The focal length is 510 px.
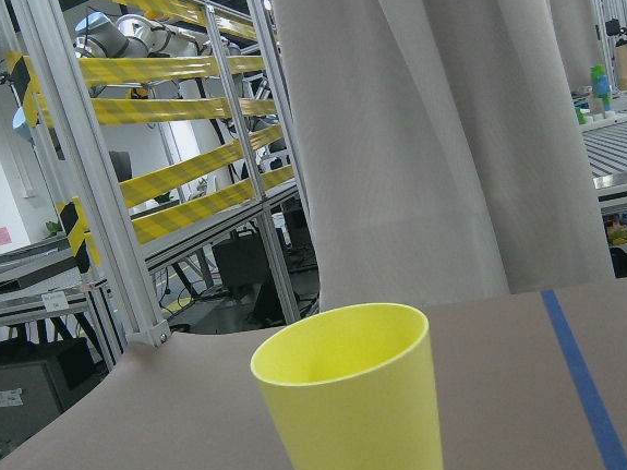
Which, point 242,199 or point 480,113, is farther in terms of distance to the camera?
point 242,199

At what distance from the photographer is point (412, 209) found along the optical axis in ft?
3.345

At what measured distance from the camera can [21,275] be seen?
63.33 inches

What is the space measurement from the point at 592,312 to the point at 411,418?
0.764ft

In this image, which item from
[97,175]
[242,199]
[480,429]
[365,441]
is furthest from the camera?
[242,199]

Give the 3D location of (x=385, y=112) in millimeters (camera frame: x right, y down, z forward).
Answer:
(140, -238, 989)

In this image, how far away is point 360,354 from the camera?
0.251m

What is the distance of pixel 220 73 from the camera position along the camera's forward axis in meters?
2.241

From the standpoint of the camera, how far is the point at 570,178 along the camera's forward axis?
85.8cm

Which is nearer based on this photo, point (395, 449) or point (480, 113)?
point (395, 449)

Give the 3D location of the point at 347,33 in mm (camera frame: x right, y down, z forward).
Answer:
(65, -391, 981)

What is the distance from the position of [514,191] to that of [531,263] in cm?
14.3

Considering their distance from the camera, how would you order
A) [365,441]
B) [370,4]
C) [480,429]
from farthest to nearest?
[370,4]
[480,429]
[365,441]

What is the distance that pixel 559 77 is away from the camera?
834 mm

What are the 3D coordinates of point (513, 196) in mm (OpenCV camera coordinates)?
(375, -72, 955)

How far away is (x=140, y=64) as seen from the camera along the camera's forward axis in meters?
1.723

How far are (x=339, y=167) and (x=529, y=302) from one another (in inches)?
26.38

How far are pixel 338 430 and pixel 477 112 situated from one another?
859mm

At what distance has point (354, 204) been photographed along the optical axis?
105.4cm

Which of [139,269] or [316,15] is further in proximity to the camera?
[316,15]

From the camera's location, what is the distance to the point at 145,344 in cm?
51.7

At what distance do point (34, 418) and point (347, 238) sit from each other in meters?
1.500

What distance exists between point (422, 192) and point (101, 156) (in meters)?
0.659
